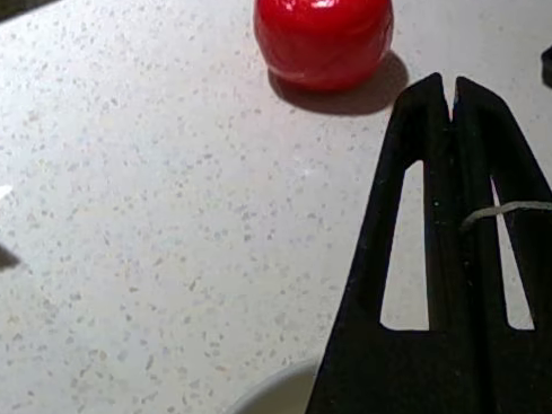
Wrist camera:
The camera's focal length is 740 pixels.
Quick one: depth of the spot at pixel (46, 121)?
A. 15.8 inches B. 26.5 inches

A. 15.8 inches

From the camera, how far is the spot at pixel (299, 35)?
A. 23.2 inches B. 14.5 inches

B. 14.5 inches

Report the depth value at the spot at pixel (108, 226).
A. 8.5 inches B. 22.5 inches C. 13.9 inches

C. 13.9 inches

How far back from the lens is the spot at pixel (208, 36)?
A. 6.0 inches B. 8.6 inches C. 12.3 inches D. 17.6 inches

D. 17.6 inches

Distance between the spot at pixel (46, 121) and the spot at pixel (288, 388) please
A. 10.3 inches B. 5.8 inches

A. 10.3 inches

